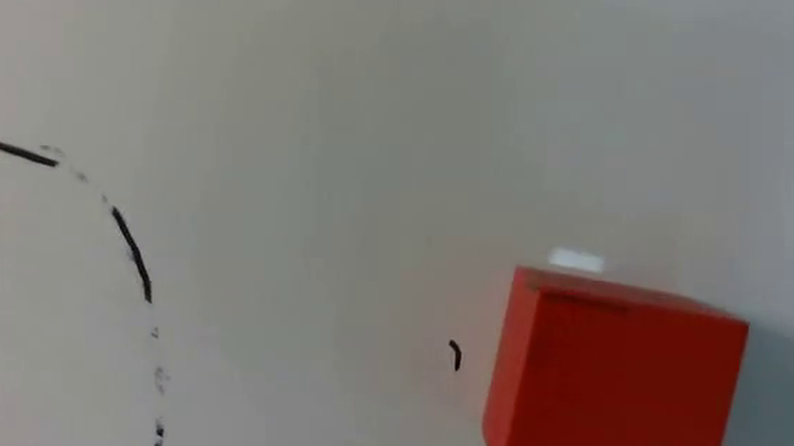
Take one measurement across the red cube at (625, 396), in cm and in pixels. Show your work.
Actual size ≈ 6.3 cm
Edge pixels: (494, 368), (727, 419)
Size in the image = √((727 - 494)² + (419 - 368)²) = 239 px
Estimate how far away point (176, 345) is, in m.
0.26
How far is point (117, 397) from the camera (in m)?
0.26
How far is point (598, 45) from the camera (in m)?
0.24
